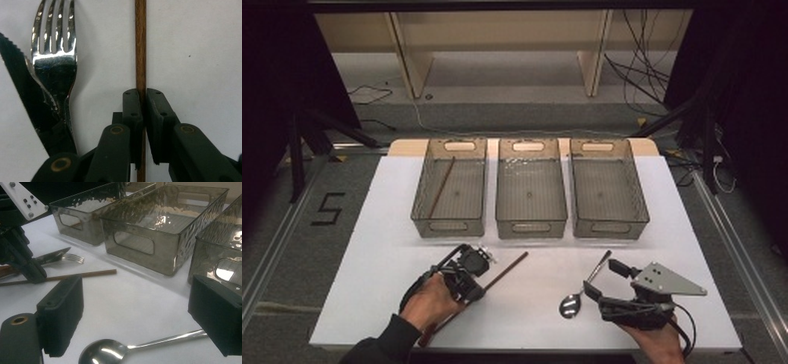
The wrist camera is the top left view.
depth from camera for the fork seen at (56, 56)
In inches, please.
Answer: 3.8
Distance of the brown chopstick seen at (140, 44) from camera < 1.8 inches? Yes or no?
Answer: no
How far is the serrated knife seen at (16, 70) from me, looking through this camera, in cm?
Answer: 9.6
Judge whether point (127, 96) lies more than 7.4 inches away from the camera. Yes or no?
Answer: no
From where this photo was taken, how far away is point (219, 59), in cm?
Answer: 11.1
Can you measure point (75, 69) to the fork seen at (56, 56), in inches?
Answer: 0.5
